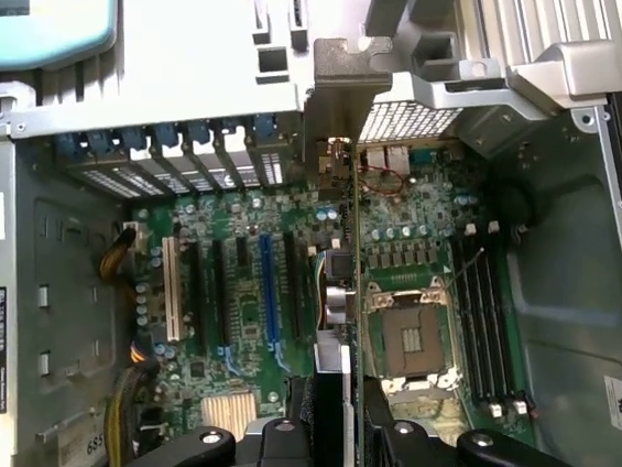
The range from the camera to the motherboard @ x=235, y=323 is 36.8 cm.
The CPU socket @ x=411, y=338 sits 36.9 cm from the camera.
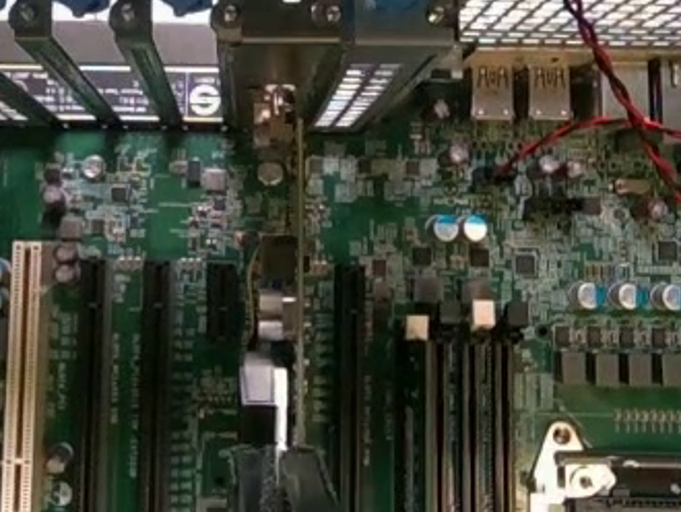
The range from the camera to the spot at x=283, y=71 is 18.1 cm.
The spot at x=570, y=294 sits 27.6 cm from the camera.
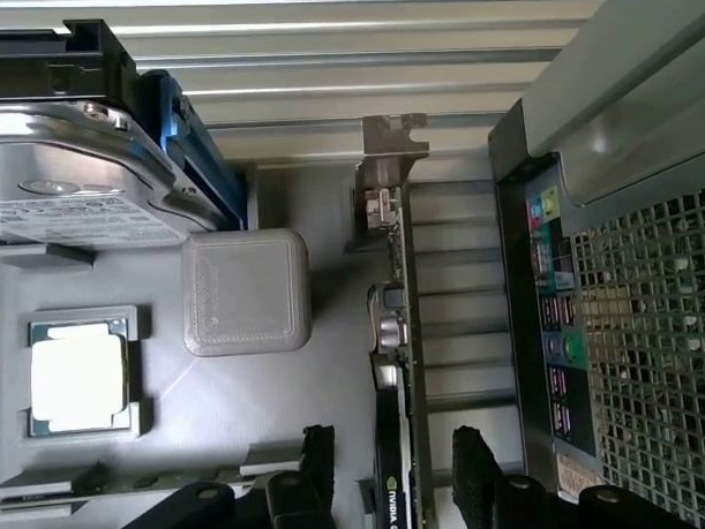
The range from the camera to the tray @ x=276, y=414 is 23.6 cm.
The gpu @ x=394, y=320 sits 17.1 cm from the camera.
